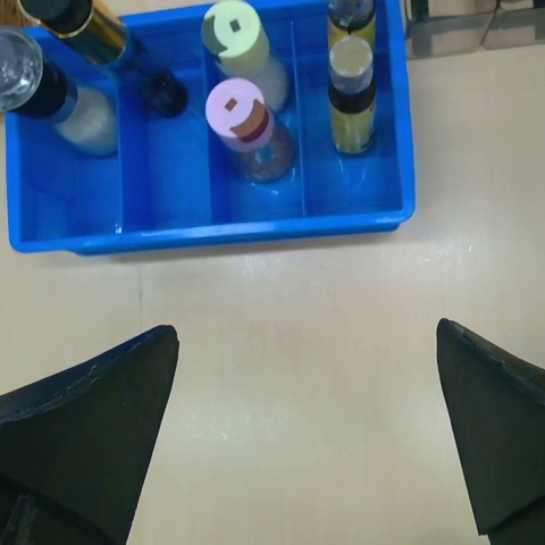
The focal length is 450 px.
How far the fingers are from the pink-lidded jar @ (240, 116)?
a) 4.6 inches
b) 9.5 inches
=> b)
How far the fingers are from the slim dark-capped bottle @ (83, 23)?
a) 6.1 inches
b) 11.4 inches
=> b)
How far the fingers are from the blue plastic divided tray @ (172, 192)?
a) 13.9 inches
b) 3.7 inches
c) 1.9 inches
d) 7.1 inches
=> a)
